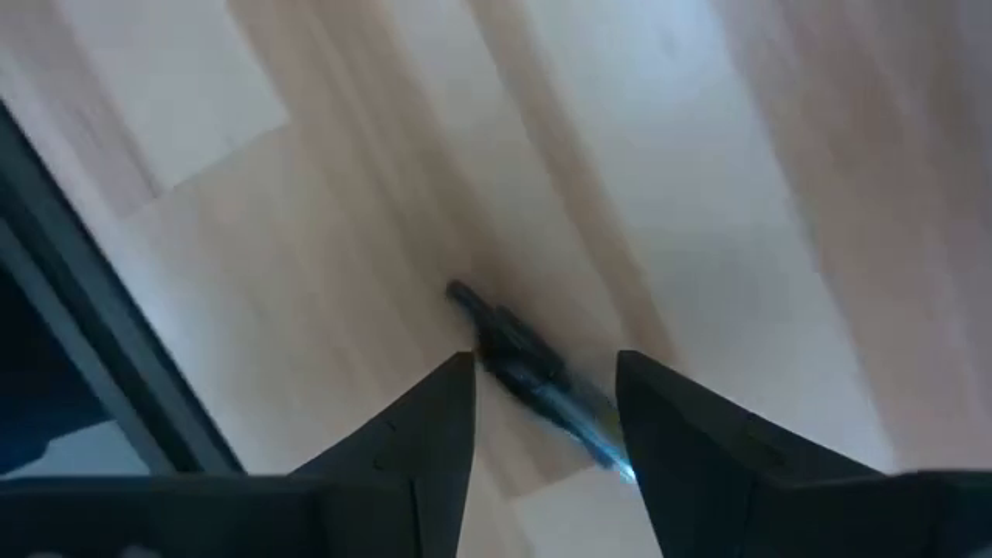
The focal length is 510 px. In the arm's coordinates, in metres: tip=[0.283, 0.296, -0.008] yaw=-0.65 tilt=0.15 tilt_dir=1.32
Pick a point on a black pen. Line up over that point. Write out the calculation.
Black pen: pixel (526, 368)
Spot straight below the gripper: (546, 362)
Offset right in the image ≈ -0.004 m
Offset up in the image ≈ -0.001 m
Image right, in the arm's axes = (cos(yaw), sin(yaw)) = (cos(-0.65), sin(-0.65)) = (0.796, -0.605)
Image up, in the arm's axes = (-sin(yaw), cos(yaw)) = (0.605, 0.796)
Move = offset right · image right + offset up · image up = -0.004 · (0.796, -0.605) + (-0.001) · (0.605, 0.796) = (-0.004, 0.002) m
New position = tip + move = (0.283, 0.296) + (-0.004, 0.002) = (0.279, 0.298) m
Distance to move = √((-0.004)² + 0.002²) = 0.004 m
Lined up before moving (within 0.02 m)? 0.004 < 0.02, so yes
